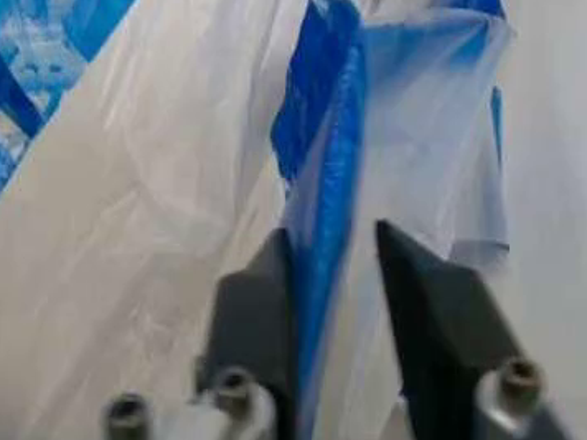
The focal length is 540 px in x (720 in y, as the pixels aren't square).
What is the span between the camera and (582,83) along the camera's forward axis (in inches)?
11.14

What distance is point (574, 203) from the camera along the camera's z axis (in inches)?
11.40

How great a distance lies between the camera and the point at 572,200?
29.0cm

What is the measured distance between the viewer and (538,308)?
302 millimetres

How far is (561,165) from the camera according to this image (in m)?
0.291

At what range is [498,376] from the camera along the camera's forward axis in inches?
3.50

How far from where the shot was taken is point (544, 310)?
0.986ft

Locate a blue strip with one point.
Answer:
[320, 142]

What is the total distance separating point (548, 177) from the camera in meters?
0.294
